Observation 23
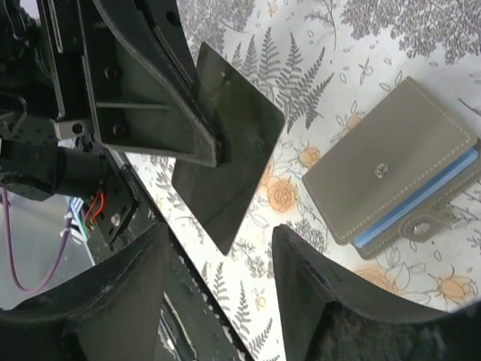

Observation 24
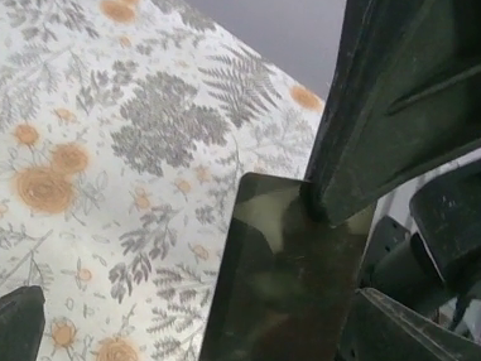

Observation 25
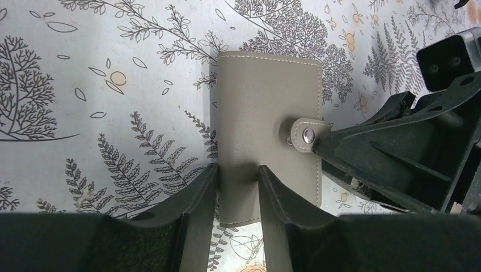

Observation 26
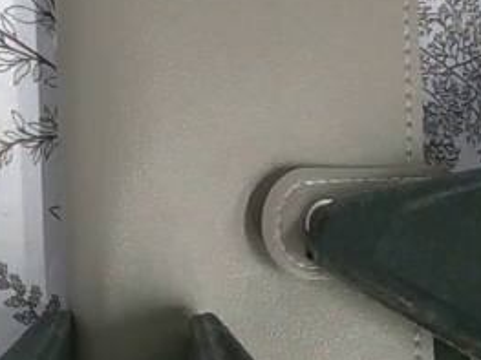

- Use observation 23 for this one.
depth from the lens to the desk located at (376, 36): 30.3 centimeters.
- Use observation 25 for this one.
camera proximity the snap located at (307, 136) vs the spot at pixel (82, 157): The spot at pixel (82, 157).
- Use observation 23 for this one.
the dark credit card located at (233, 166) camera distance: 16.3 centimeters.
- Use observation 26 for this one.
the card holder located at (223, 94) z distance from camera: 15.4 centimeters.
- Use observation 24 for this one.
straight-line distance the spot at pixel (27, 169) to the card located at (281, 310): 29.9 centimeters.
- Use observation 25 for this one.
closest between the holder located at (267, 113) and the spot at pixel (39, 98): The spot at pixel (39, 98).
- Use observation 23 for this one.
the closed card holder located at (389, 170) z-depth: 25.1 centimeters.
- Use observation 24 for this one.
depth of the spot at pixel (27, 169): 40.3 centimeters.
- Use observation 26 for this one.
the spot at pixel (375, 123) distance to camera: 17.0 centimeters.
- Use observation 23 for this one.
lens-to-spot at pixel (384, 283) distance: 26.3 centimeters.
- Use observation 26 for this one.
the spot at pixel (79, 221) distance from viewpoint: 14.3 centimeters.
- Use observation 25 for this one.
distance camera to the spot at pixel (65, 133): 11.3 centimeters.
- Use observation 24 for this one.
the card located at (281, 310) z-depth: 16.4 centimeters.
